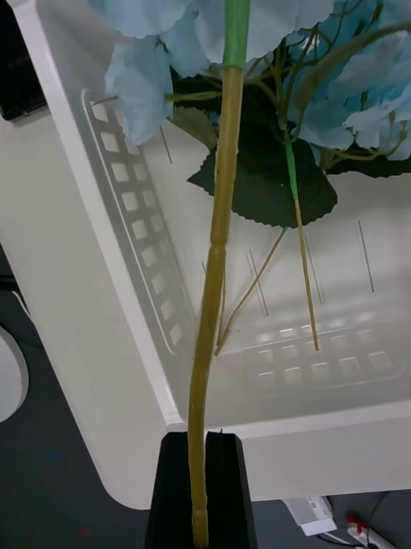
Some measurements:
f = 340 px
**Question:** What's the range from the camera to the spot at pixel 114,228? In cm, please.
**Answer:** 25.7 cm.

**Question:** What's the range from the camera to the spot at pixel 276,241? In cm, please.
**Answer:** 33.6 cm.

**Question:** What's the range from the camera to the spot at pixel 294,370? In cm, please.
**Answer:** 31.4 cm.

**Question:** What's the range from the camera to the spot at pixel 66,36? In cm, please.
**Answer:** 24.3 cm.

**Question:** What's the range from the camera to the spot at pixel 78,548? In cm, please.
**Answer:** 159.5 cm.

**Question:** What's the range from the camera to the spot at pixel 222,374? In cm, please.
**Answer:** 33.9 cm.

